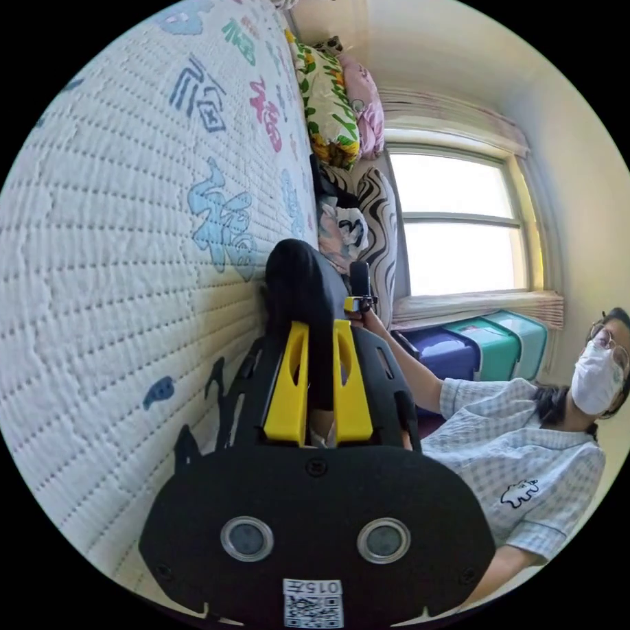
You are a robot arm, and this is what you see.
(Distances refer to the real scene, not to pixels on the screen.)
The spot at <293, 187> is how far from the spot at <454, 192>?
183 cm
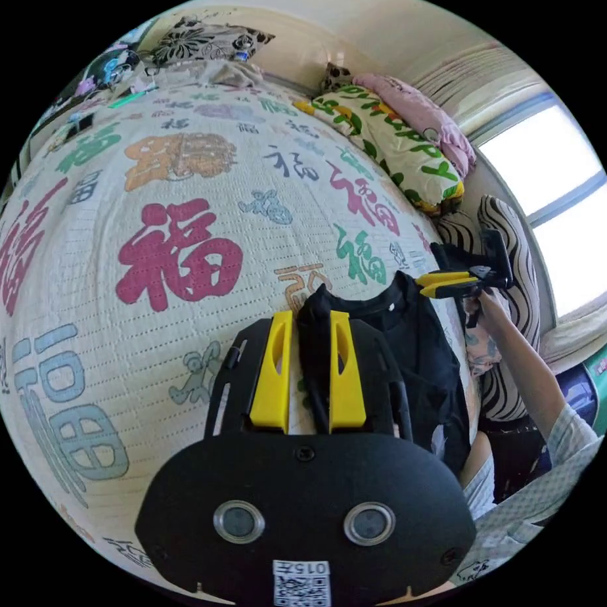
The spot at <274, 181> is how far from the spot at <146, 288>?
22 cm
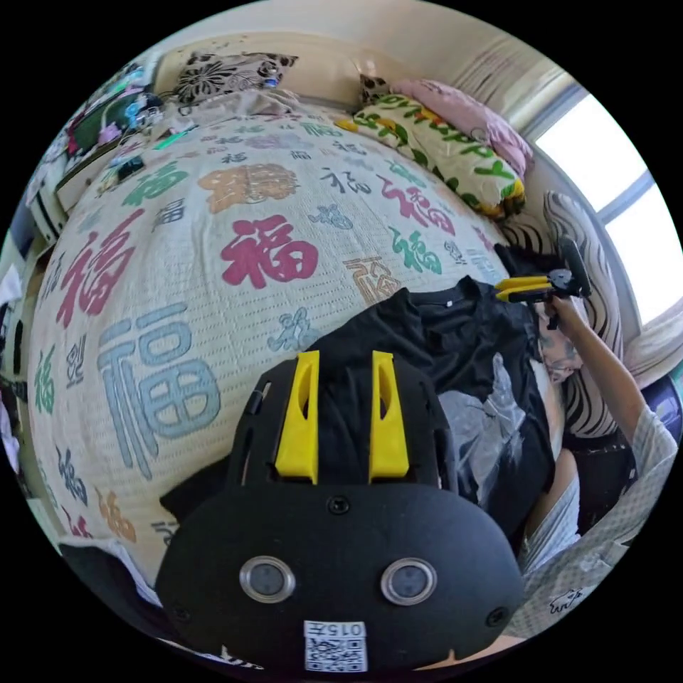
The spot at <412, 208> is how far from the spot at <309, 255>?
30 cm
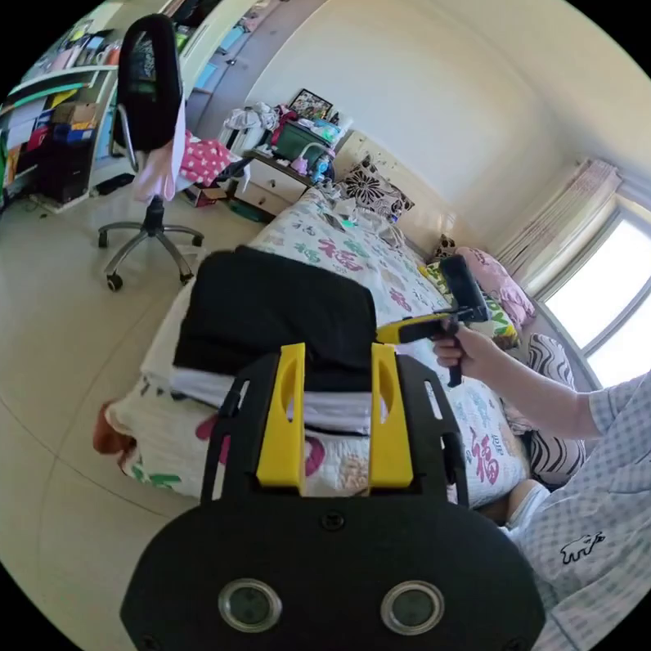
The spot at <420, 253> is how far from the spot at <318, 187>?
124 cm
